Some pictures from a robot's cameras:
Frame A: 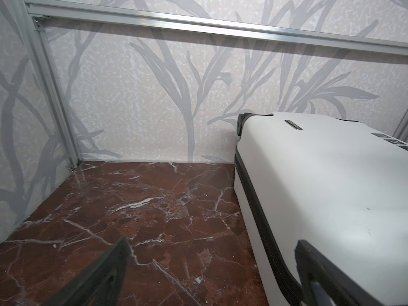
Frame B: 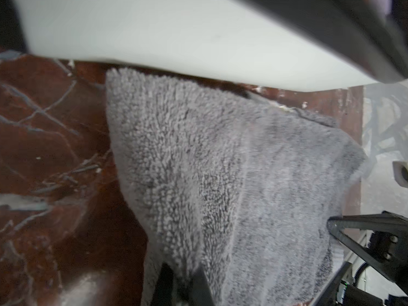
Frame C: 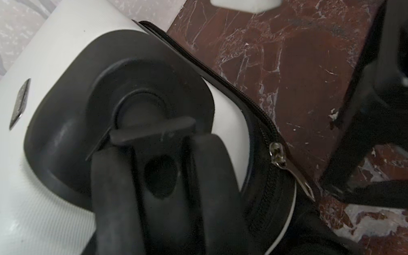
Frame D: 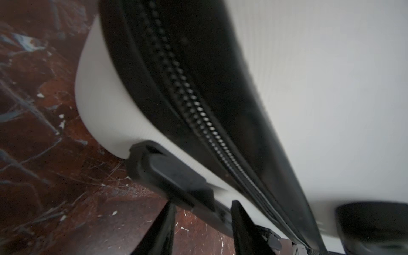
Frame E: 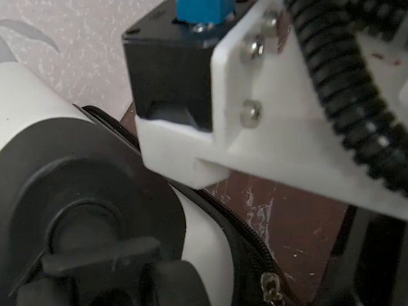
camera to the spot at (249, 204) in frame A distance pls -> 32.6 cm
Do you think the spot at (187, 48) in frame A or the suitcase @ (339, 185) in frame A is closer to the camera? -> the suitcase @ (339, 185) in frame A
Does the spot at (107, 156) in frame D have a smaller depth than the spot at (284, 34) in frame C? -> yes
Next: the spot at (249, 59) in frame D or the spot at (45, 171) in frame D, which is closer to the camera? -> the spot at (249, 59) in frame D
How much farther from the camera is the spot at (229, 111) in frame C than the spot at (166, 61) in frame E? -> 6.3 cm
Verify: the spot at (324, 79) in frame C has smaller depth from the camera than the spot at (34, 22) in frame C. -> yes
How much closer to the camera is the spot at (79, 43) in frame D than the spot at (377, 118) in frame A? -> 50.5 cm
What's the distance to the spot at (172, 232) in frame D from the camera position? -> 8.7 cm
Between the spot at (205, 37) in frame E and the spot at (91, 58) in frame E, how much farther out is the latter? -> 49.7 cm
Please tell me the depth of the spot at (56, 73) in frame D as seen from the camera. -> 10.1 cm
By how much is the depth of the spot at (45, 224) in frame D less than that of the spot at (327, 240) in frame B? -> 18.1 cm
